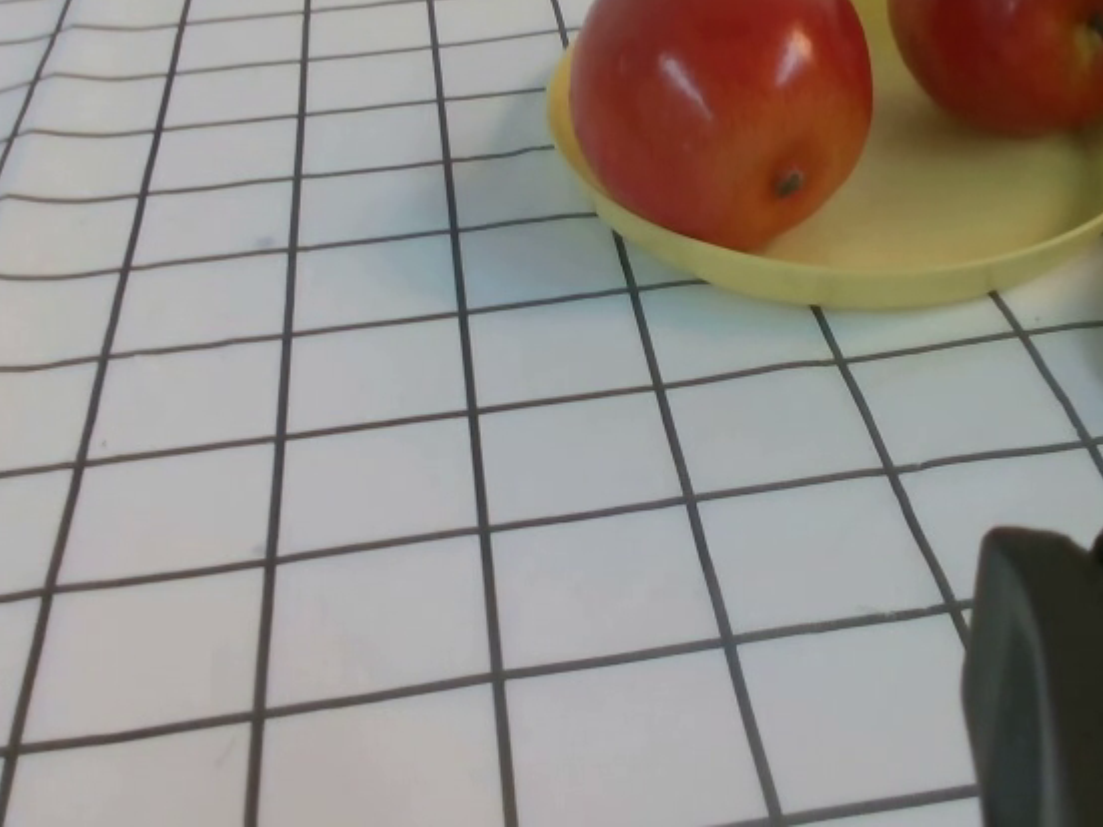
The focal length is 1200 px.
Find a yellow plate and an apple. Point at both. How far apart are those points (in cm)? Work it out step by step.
Yellow plate: pixel (949, 215), depth ≈ 34.1 cm
Apple: pixel (719, 57), depth ≈ 28.1 cm
Gap across the image ≈ 7.6 cm
Depth gap = 34.1 - 28.1 = 6.0 cm
Total distance = sqrt(gap across the image^2 + depth gap^2) = sqrt(7.6^2 + 6.0^2) = 9.7 cm
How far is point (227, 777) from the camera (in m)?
0.23
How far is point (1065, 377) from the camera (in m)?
0.29
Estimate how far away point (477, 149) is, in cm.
38.1
